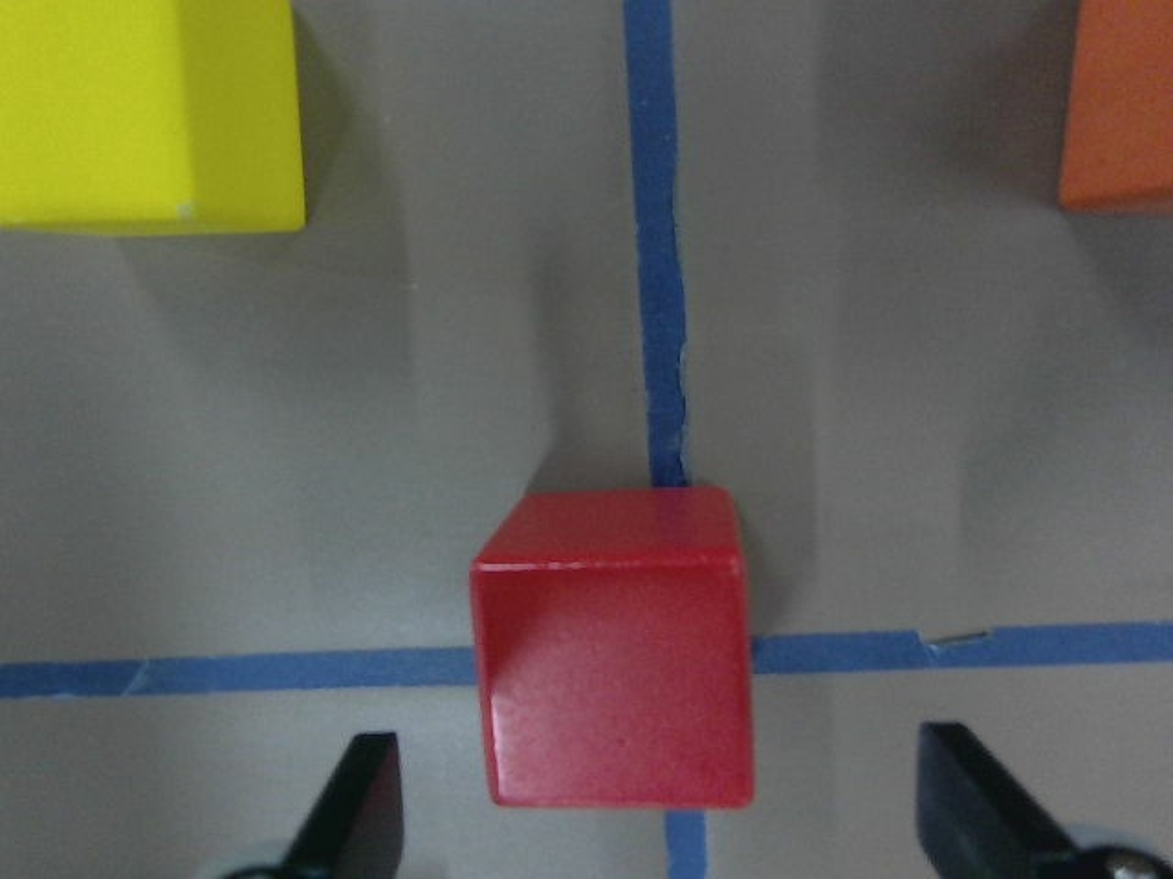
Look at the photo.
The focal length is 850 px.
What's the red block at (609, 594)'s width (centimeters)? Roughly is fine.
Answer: 5 cm
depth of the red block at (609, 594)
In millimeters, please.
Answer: 151 mm
